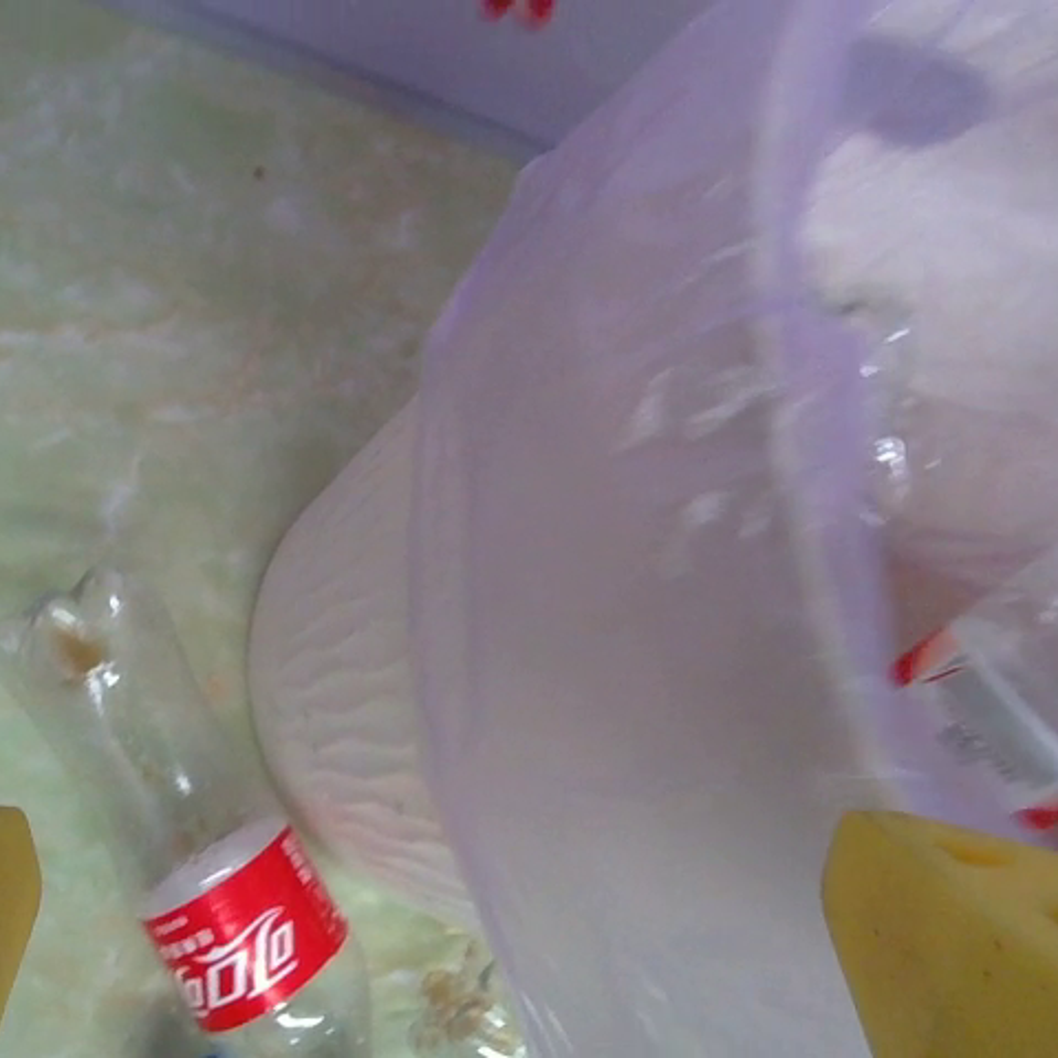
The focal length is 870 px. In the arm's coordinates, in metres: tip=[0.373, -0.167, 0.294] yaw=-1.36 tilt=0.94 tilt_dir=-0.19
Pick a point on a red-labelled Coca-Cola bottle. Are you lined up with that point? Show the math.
Red-labelled Coca-Cola bottle: at (254, 942)
Going straight down, the gripper lands at: (82, 809)
Offset right in the picture ~ 0.052 m
Offset up in the picture ~ -0.042 m
Picture right, in the arm's axes = (cos(yaw), sin(yaw)) = (cos(-1.36), sin(-1.36)) = (0.209, -0.978)
Picture up, in the arm's axes = (-sin(yaw), cos(yaw)) = (0.978, 0.209)
Move = offset right * picture right + offset up * picture up = 0.052 * (0.209, -0.978) + (-0.042) * (0.978, 0.209) = (-0.030, -0.060) m
Target = tip + move = (0.373, -0.167) + (-0.030, -0.060) = (0.343, -0.227) m
Distance to move = sqrt((-0.030)**2 + (-0.060)**2) = 0.067 m
Lined up (within 0.02 m)? 0.067 >= 0.02, so no
